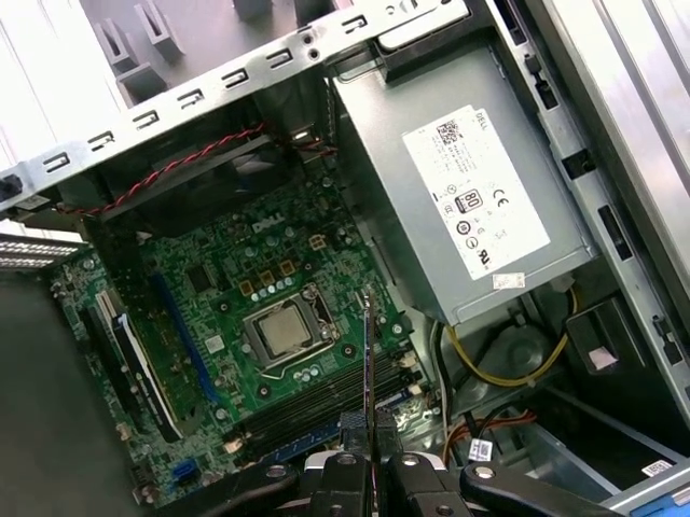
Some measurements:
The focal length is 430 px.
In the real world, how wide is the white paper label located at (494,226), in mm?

about 42 millimetres

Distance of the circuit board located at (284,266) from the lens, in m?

about 0.341 metres

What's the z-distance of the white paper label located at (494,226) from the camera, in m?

about 0.205 metres

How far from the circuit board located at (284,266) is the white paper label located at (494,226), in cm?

about 18.2 centimetres

